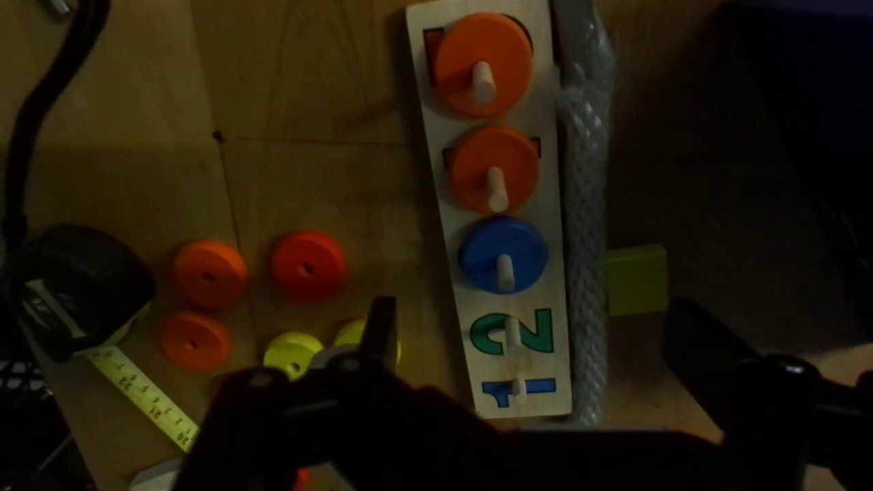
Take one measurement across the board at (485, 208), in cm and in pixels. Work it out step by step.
Real span ≈ 5.4 cm
Opposite edges: (439, 213), (563, 202)
Span in the image = √((563 − 439)² + (213 − 202)²) = 124 px
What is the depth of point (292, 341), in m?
0.275
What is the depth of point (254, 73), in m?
0.215
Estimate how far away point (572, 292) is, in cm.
23.7
